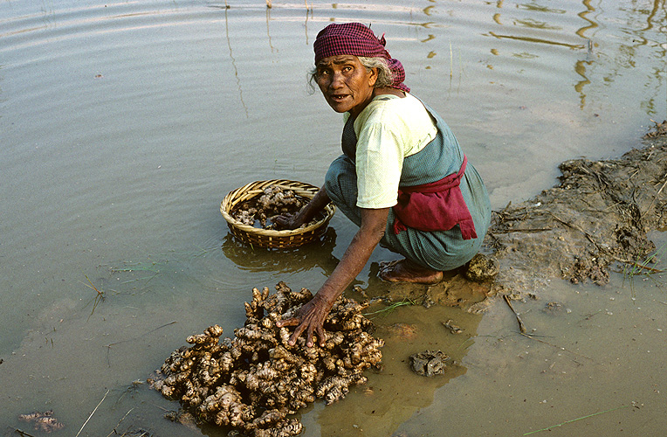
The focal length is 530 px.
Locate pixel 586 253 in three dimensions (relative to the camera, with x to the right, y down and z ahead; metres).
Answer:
(1.72, 0.24, 3.58)

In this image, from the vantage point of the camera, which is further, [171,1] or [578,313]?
[171,1]

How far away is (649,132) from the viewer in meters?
5.26

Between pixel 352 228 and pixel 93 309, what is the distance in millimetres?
1905

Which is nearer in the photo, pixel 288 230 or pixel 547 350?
pixel 547 350

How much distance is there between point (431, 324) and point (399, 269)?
0.47 meters

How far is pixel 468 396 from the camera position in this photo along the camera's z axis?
2678 mm

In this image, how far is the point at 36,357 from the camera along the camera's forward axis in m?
2.97

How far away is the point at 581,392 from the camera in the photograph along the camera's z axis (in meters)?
2.65

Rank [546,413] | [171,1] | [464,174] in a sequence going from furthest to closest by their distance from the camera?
[171,1], [464,174], [546,413]

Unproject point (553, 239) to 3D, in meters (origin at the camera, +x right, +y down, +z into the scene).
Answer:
(1.54, 0.15, 3.69)

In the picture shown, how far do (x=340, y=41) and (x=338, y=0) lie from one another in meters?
7.68

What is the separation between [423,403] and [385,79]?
65.4 inches

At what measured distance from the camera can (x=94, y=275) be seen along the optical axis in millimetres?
3578

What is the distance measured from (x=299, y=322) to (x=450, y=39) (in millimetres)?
6231

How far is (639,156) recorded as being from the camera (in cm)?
470

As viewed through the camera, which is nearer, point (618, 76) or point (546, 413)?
point (546, 413)

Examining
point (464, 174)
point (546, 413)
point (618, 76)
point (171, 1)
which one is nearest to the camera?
point (546, 413)

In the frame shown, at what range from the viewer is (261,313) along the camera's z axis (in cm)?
311

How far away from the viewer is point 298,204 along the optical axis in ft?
13.5

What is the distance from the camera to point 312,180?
15.4 feet

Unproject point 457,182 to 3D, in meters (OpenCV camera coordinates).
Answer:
(0.72, -0.21, 3.04)

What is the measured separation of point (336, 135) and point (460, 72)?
2.27 metres
